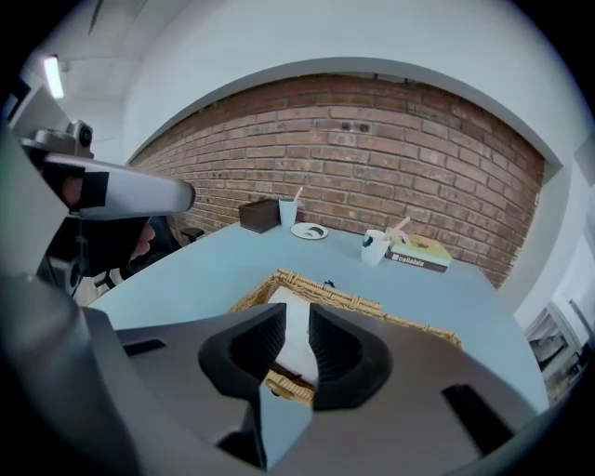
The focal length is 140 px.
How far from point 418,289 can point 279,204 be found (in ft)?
1.87

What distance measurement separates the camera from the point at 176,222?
51.14 inches

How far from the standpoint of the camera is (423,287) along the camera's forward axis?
31.3 cm

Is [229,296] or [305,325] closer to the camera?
[305,325]

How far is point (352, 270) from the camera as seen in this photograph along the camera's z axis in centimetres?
38.4

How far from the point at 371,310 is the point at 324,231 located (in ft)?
1.39

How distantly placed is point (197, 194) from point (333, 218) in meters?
1.04

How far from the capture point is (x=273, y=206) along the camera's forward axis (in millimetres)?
573

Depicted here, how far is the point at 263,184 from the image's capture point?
693 millimetres

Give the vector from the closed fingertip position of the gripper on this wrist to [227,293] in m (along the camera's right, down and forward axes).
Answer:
(-0.152, 0.073, 0.178)

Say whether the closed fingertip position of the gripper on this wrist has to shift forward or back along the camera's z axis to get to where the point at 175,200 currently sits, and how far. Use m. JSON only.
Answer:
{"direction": "back", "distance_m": 0.036}

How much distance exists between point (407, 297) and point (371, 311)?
0.751 feet

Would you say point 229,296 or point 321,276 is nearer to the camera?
point 229,296

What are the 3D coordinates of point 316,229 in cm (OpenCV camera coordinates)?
(7.3, -3.2, 55.8)

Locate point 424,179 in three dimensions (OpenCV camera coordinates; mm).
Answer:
(486, -221, 413)

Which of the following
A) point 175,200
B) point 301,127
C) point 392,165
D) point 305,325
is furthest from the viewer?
point 301,127

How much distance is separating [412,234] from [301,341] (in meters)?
0.59

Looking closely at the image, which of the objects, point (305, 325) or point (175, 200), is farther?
point (305, 325)

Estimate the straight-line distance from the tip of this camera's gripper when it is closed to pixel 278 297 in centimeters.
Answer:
7.1

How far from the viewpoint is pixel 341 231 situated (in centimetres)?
62.2

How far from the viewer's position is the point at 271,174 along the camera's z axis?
0.66 meters

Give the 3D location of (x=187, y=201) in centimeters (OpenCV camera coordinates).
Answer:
(-7.4, -2.4, 7.8)

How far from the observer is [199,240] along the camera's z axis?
1.544 ft

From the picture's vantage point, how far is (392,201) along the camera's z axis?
497 millimetres

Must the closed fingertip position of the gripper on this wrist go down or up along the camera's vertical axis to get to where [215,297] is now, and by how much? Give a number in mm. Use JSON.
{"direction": "down", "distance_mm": 79}

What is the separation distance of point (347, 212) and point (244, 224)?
0.44 meters

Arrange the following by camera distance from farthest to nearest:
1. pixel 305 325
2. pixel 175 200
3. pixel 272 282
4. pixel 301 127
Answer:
pixel 301 127 → pixel 272 282 → pixel 305 325 → pixel 175 200
